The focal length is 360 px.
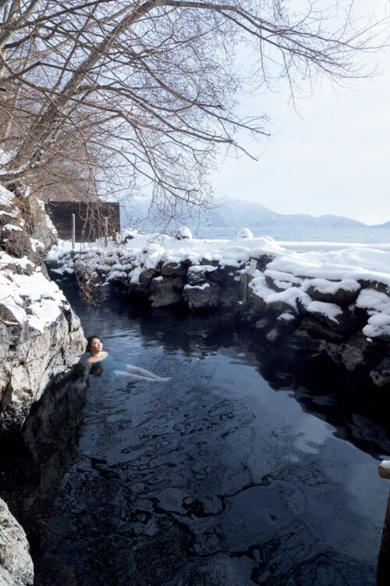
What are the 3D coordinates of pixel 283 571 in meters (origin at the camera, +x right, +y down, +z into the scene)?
(0.68, 2.13, 2.72)

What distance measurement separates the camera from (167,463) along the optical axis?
4051 millimetres

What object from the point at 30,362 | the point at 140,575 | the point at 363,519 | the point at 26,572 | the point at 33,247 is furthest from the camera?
the point at 33,247

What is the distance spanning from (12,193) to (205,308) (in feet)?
29.8

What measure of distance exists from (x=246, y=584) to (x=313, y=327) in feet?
19.9

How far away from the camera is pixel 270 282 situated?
10.8m

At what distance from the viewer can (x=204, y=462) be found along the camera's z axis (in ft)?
13.4

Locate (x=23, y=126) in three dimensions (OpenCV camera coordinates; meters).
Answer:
(-1.31, -1.28, 2.73)

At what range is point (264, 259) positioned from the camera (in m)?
12.6

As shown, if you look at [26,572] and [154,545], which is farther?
[154,545]

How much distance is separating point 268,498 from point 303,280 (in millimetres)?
6669

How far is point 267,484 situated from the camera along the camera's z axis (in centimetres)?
372

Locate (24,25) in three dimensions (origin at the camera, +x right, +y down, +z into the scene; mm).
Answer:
(-1229, -1926, 2570)

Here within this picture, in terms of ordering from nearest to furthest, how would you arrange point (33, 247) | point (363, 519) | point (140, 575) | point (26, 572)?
point (26, 572) → point (140, 575) → point (363, 519) → point (33, 247)

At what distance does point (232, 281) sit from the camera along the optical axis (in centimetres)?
1378

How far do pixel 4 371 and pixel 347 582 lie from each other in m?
3.77

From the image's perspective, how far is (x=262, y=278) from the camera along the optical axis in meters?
11.3

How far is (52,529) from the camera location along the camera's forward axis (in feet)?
9.88

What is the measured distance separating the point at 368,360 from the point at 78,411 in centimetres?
507

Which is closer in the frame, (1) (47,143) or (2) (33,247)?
(1) (47,143)

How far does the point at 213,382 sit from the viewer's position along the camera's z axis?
664cm

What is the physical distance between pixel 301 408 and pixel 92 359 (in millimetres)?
3999

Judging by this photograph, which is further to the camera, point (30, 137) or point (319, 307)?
point (319, 307)
